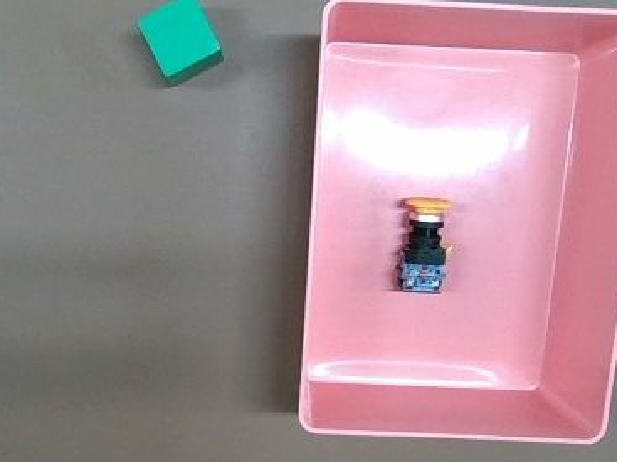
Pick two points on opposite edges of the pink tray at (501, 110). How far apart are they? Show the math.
True span ≈ 32.2 cm
Edges: (469, 437), (494, 6)
Span in pixels = √((494 − 469)² + (437 − 6)²) = 432 px
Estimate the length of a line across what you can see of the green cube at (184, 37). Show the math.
True span ≈ 4.9 cm
Edges: (152, 53), (209, 25)
Span in pixels = √((209 − 152)² + (53 − 25)²) = 64 px
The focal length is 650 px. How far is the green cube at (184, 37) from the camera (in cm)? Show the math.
Distance from the camera = focal length × true span / span in pixels = 650 × 4.9 / 64 = 49.8 cm
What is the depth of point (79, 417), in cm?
61.0
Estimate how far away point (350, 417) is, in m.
0.529
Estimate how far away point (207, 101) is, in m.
0.557
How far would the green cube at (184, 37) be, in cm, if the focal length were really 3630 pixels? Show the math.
Distance from the camera = focal length × true span / span in pixels = 3630 × 4.9 / 64 = 277.9 cm
